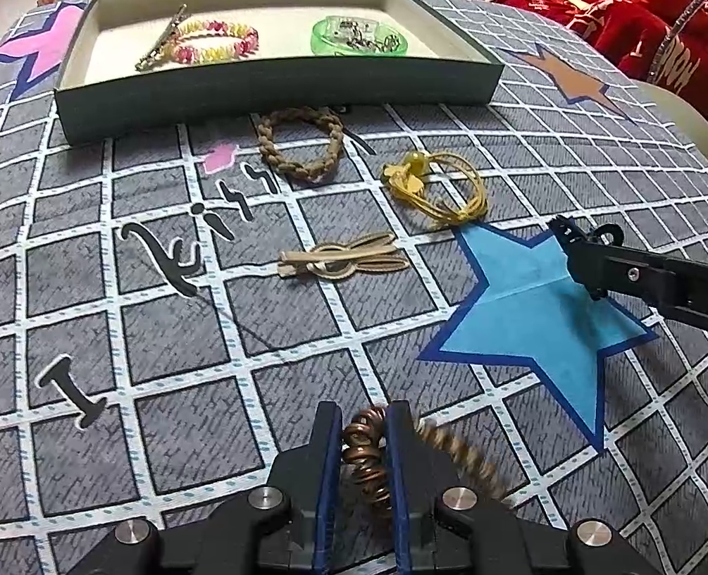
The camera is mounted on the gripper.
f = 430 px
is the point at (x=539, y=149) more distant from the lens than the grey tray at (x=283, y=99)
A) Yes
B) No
A)
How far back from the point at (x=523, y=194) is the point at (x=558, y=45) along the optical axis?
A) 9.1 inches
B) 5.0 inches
A)
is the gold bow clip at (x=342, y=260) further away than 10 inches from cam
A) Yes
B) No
B)
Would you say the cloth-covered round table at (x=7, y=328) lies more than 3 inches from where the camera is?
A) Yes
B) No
A)
